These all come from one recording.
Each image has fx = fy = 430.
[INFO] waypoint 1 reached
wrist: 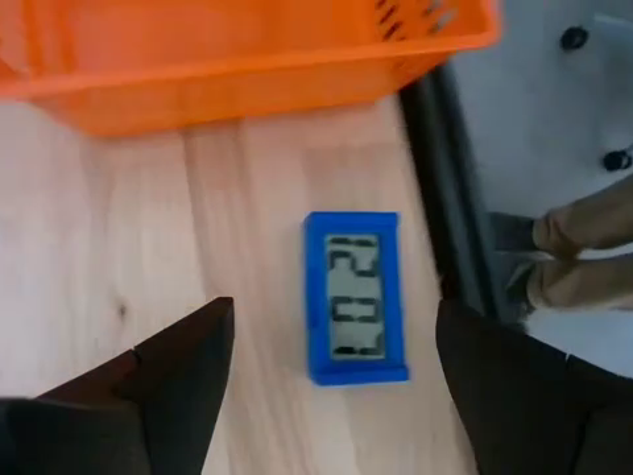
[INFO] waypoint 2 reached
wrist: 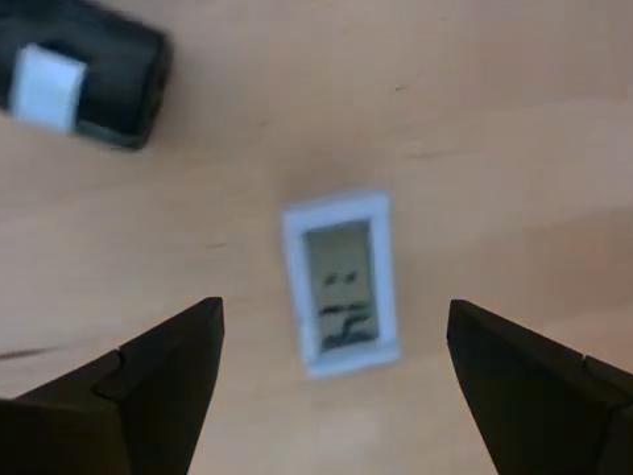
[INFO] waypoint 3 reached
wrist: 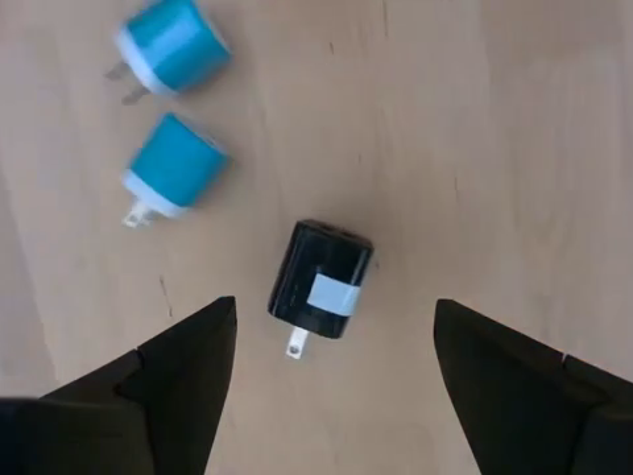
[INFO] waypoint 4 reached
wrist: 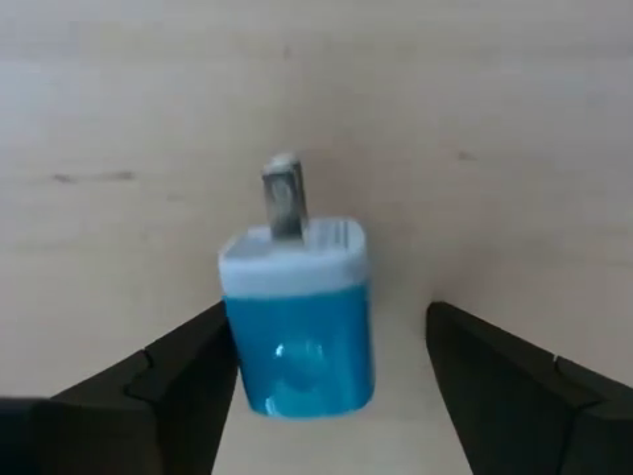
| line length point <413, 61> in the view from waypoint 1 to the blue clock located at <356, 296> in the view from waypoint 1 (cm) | 8.6 |
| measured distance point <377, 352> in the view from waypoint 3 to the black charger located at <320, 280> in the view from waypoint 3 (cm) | 5.5 |
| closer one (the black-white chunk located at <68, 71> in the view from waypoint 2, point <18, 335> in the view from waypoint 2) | black-white chunk located at <68, 71> in the view from waypoint 2 |
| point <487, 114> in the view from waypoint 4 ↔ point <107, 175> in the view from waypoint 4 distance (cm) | 8.7 |
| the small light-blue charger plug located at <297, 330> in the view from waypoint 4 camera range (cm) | 7.9 |
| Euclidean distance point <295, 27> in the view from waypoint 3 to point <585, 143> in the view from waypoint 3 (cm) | 12.8 |
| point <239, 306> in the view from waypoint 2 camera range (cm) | 15.7 |
